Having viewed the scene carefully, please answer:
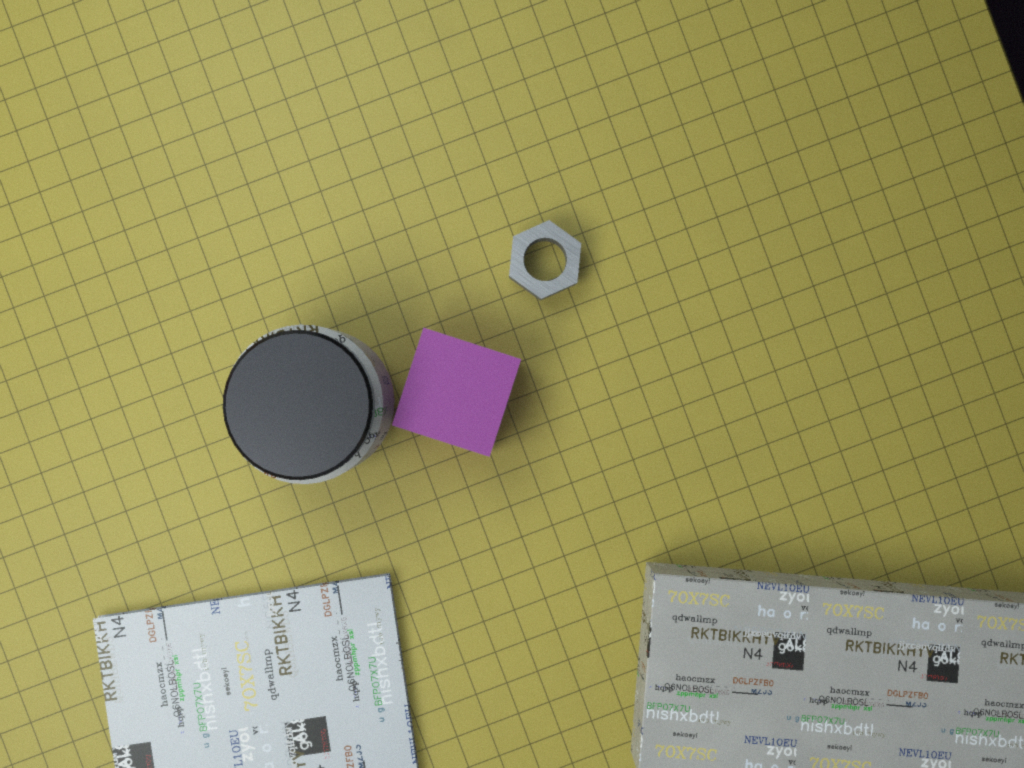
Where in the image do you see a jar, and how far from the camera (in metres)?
(307, 403), 0.688 metres

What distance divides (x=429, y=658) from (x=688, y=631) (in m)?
0.153

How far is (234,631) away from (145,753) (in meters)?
0.086

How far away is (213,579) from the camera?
0.783 meters

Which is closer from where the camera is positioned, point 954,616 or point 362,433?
point 362,433

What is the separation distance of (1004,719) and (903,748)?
5.7 cm

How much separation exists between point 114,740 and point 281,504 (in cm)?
16.3

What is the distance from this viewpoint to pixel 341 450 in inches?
27.10

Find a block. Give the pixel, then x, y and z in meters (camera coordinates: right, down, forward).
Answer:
(456, 392), at (-0.030, 0.005, 0.728)

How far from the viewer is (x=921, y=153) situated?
78.2cm

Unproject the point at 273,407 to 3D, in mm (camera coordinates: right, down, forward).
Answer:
(-121, 12, 688)

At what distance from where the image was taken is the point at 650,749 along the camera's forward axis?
2.415 feet

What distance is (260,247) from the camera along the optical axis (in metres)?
0.782

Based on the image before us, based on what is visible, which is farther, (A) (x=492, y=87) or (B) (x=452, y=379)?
(A) (x=492, y=87)

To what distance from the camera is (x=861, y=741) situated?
0.736m

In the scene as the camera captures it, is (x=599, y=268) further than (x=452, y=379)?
Yes

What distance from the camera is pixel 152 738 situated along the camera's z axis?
774 millimetres

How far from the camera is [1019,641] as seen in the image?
0.736 m

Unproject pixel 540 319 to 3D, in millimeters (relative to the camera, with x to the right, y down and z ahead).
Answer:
(16, -37, 782)
